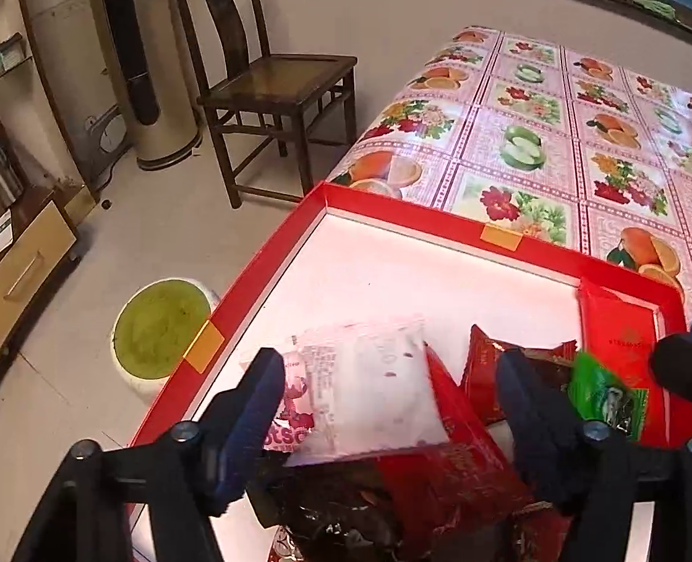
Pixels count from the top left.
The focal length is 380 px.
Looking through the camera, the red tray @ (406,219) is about 0.249 metres away.
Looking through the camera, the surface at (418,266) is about 0.239 metres away.
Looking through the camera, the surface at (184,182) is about 1.605 metres away.
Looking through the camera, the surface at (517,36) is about 0.588 metres away.
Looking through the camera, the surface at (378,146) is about 0.337 metres away.
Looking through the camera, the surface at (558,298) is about 0.215 metres away.
